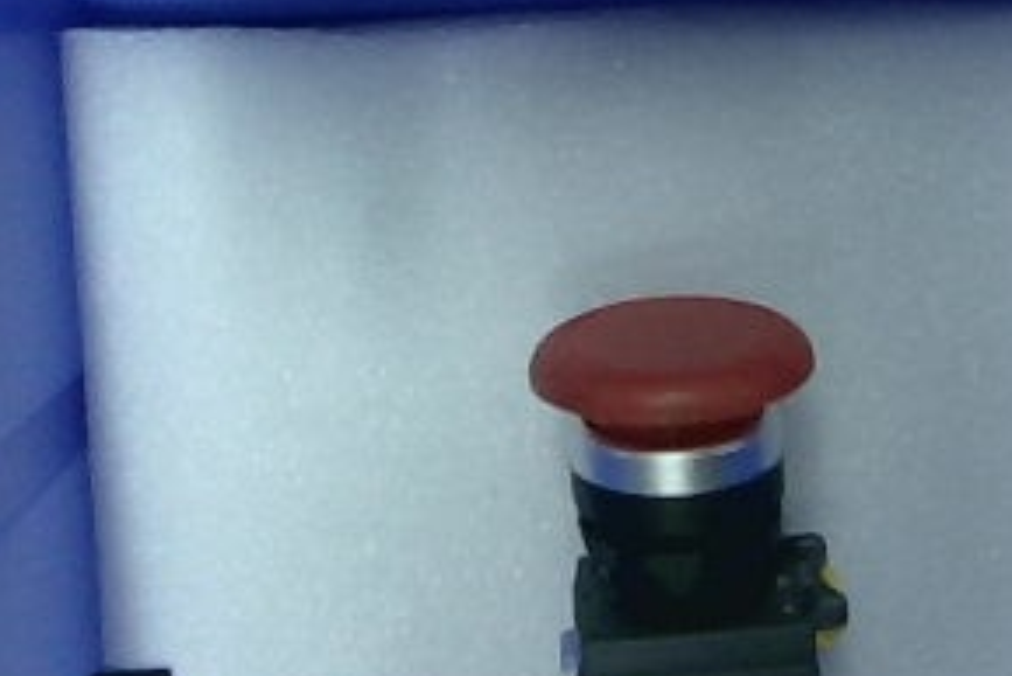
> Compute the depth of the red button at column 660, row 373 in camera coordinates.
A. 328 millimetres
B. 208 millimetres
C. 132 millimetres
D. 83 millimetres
B
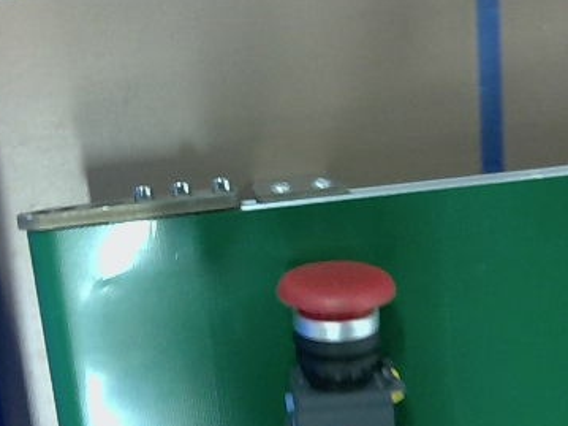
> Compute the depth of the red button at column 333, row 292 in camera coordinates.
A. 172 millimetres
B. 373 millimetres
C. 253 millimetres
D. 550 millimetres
C
